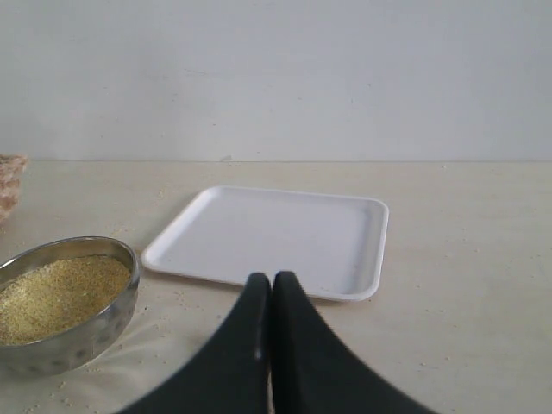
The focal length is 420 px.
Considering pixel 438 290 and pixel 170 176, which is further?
pixel 170 176

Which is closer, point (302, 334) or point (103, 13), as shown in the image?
point (302, 334)

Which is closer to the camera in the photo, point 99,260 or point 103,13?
point 99,260

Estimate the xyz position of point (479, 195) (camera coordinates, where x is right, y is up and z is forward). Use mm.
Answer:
(270, -8, 565)

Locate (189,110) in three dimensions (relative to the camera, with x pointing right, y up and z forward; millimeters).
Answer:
(-138, 128, 693)

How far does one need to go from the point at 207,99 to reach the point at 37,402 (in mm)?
469

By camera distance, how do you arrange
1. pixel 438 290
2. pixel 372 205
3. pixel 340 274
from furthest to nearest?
pixel 372 205 > pixel 340 274 > pixel 438 290

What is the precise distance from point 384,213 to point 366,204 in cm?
3.6

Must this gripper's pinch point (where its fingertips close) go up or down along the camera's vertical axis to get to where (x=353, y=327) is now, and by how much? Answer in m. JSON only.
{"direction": "down", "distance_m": 0.091}

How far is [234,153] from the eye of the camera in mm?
719

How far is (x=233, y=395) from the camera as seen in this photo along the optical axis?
6.3 centimetres

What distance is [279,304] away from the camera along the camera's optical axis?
0.315 feet

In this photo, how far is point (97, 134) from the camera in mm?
747

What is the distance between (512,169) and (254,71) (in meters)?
0.41

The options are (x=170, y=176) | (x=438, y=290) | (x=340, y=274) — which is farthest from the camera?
(x=170, y=176)

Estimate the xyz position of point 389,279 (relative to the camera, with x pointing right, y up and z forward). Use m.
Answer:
(0.116, -0.092, 0.431)

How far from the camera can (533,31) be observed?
0.55 m

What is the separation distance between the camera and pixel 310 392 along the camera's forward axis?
64 mm

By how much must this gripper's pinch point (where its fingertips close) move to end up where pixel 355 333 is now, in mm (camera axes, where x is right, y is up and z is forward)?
(72, -94, 254)

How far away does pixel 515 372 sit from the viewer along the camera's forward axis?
0.33m

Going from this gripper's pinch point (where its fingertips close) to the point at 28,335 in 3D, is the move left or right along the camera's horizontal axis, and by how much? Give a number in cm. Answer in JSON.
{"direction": "left", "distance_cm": 19.3}

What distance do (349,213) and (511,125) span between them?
28.3 cm

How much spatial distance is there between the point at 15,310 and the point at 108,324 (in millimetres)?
92

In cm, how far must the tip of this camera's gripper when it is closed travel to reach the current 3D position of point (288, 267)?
34.1

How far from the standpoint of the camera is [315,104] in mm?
651

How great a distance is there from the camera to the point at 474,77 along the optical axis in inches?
23.29

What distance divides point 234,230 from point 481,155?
396 millimetres
